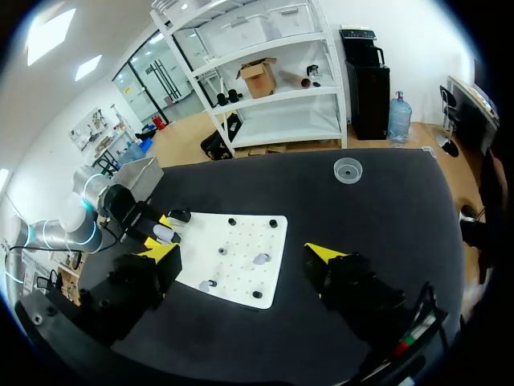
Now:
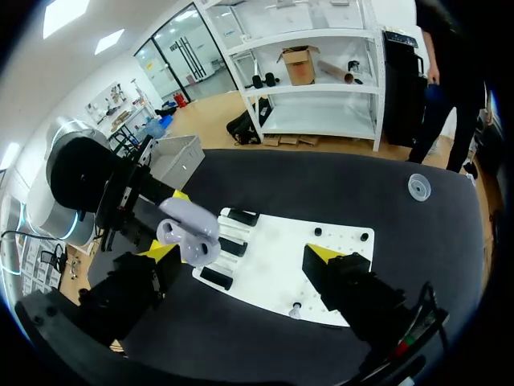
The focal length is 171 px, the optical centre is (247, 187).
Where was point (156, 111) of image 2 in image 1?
[136, 135]
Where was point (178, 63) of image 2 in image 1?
[154, 86]
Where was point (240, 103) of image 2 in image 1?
[210, 121]
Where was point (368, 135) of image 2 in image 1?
[334, 135]
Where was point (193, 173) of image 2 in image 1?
[154, 189]
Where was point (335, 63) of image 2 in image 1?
[295, 70]
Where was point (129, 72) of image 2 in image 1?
[109, 97]
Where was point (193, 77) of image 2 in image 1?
[170, 99]
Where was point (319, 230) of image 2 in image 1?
[231, 220]
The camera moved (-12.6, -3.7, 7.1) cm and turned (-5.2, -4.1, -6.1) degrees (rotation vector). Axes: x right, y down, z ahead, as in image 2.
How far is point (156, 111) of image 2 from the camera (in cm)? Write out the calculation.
Match in image 1: (136, 135)
Lens distortion: too large to triangulate
Depth ≈ 325.5 cm
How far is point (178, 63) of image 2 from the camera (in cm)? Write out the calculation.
Match in image 1: (154, 86)
Lens distortion: too large to triangulate
Depth ≈ 283.1 cm
